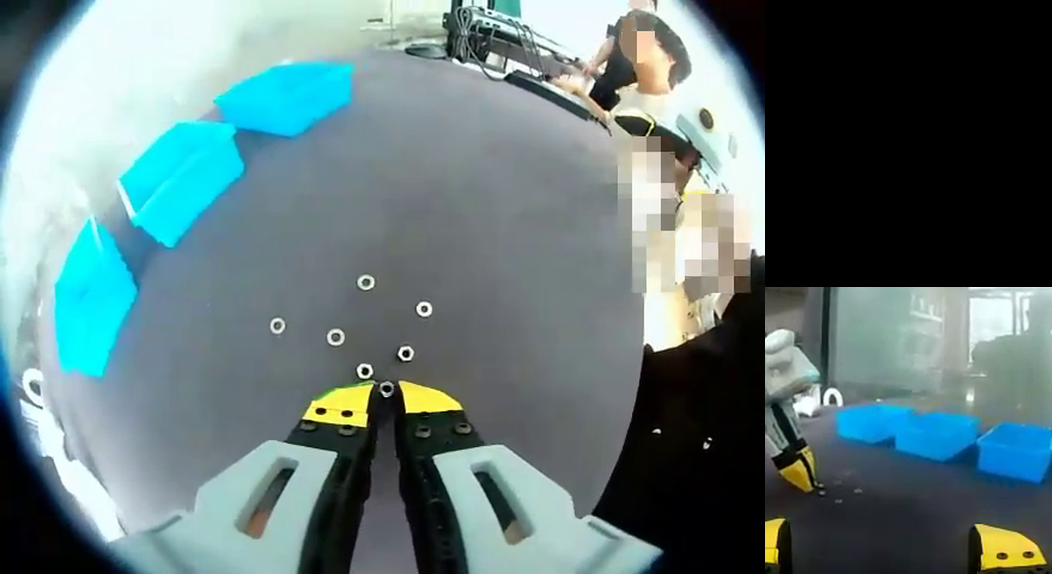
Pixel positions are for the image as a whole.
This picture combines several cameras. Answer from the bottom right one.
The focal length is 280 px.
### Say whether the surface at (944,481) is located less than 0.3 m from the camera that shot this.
no

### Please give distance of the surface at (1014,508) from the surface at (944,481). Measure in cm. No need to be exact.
They're about 12 cm apart.

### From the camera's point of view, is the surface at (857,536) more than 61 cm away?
no

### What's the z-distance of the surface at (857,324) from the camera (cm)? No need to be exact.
It's about 95 cm away.

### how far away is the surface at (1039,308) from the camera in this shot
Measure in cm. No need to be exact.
About 59 cm from the camera.

